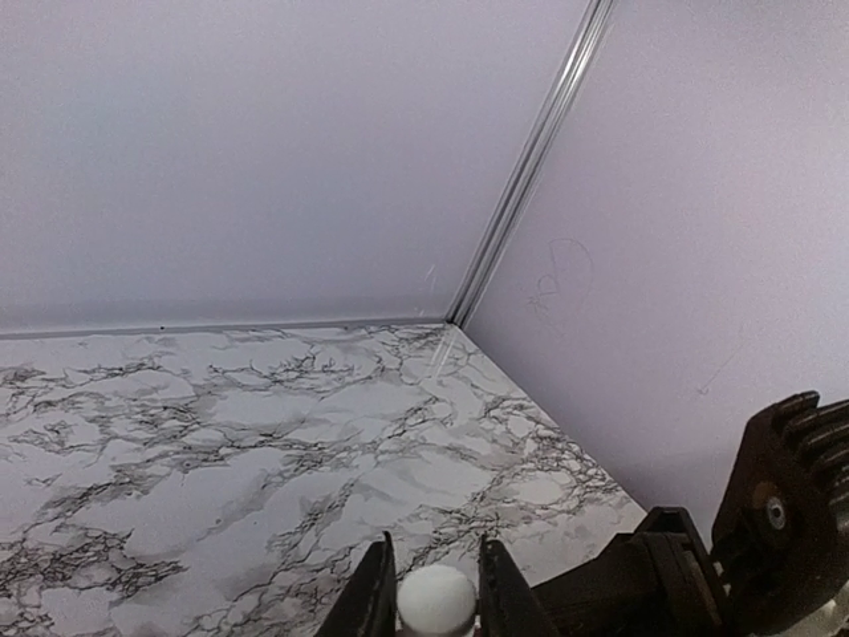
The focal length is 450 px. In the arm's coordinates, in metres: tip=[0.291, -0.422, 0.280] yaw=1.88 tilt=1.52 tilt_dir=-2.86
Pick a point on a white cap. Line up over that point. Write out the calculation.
White cap: pixel (434, 596)
Where the gripper would land: below the image
Gap right in the image ≈ -0.004 m
Gap up in the image ≈ -0.016 m, after correcting for the viewing angle (in raw pixels, the point is above the landing spot)
Image right, in the arm's axes = (cos(yaw), sin(yaw)) = (cos(1.88), sin(1.88)) = (-0.304, 0.953)
Image up, in the arm's axes = (-sin(yaw), cos(yaw)) = (-0.953, -0.304)
Move = gap right × image right + gap up × image up = -0.004 × (-0.304, 0.953) + (-0.016) × (-0.953, -0.304) = (0.016, 0.001) m
New position = tip + move = (0.291, -0.422) + (0.016, 0.001) = (0.307, -0.421) m
Distance to move = √(0.016² + 0.001²) = 0.016 m
Lined up before moving (within 0.02 m)? 0.016 < 0.02, so yes
